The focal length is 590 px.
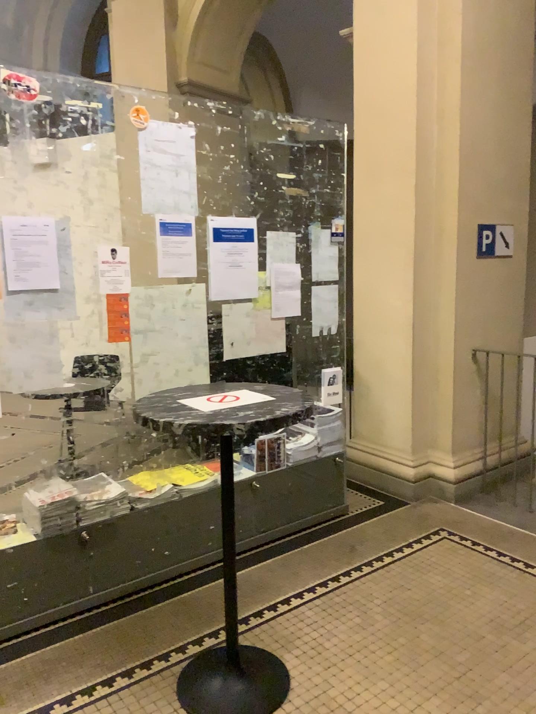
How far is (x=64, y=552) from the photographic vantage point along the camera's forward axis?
8.89ft

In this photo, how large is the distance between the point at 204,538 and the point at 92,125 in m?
2.13

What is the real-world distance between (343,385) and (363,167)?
1.53 m

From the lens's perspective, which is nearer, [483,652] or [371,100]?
[483,652]

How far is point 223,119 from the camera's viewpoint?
117 inches

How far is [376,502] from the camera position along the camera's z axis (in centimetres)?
395

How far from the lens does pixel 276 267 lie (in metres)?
3.27

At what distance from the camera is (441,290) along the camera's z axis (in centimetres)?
387

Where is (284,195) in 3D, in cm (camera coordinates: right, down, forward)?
(10, -85, 325)

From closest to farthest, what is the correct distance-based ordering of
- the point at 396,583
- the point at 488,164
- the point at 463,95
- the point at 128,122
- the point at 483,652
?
the point at 483,652 → the point at 128,122 → the point at 396,583 → the point at 463,95 → the point at 488,164

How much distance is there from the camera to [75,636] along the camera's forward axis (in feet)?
8.44

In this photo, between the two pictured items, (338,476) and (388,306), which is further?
(388,306)

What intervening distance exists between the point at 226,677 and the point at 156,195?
2085 mm

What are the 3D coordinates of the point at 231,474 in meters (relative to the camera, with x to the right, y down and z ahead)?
(-0.19, 0.67, 3.15)

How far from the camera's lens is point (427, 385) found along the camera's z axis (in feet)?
13.0

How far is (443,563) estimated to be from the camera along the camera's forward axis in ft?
10.2

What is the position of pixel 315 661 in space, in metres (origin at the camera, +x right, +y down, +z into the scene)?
(0.20, 1.25, 2.38)

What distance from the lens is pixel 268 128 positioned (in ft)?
10.3

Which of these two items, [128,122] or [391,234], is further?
[391,234]

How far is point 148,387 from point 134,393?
0.07m

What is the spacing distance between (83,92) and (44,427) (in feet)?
4.81

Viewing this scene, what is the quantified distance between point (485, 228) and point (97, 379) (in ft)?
9.07

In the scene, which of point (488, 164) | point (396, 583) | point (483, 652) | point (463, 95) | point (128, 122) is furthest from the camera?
point (488, 164)
